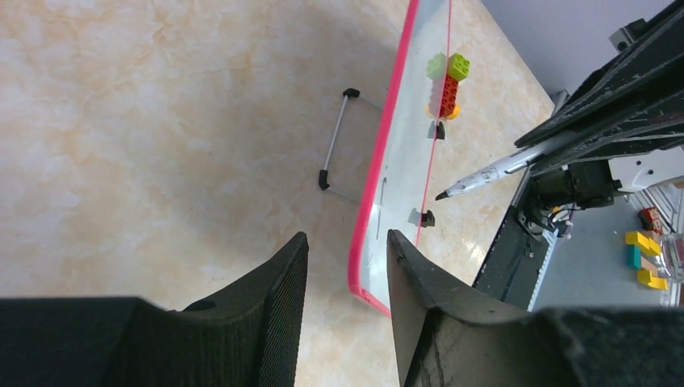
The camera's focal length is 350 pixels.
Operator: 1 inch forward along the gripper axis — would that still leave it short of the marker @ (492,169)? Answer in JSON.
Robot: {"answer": true}
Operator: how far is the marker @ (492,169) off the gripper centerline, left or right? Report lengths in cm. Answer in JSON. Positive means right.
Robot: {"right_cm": 7.8}
